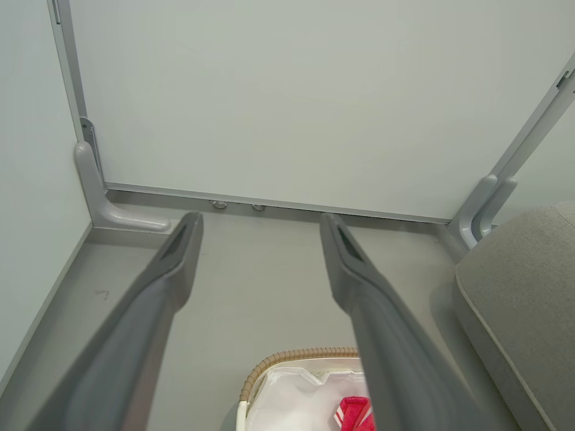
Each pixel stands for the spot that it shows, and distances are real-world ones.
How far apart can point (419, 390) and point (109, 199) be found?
81.6 cm

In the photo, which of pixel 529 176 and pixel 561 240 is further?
pixel 529 176

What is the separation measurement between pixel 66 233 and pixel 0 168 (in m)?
0.190

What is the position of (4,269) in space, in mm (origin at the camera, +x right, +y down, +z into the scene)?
(-343, 67, 309)

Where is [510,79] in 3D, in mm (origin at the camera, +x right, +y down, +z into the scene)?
(457, -281, 622)

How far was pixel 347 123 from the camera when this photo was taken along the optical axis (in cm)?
63.3

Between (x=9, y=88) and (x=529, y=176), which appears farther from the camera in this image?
(x=529, y=176)

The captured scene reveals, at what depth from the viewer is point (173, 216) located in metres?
0.722

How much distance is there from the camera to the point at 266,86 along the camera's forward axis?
553 mm

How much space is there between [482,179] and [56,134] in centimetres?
93.0

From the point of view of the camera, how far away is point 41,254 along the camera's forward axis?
0.380m

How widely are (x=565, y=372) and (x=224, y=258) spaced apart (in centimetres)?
59.6

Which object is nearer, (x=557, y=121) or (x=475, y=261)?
(x=475, y=261)

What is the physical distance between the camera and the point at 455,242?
0.934 metres

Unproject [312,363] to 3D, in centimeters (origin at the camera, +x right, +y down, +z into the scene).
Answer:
(3.3, 20.0, 40.4)

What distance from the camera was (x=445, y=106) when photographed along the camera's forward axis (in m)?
0.641

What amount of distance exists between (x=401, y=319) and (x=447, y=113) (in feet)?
2.324

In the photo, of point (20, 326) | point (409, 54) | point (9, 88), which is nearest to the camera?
point (9, 88)

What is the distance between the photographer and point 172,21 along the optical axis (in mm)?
454

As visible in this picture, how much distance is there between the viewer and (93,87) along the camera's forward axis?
49.9 centimetres

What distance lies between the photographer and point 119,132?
56.3cm

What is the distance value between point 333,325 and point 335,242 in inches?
22.23

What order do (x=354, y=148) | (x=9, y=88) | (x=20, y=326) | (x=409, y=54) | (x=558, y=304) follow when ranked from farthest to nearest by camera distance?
1. (x=354, y=148)
2. (x=409, y=54)
3. (x=558, y=304)
4. (x=20, y=326)
5. (x=9, y=88)
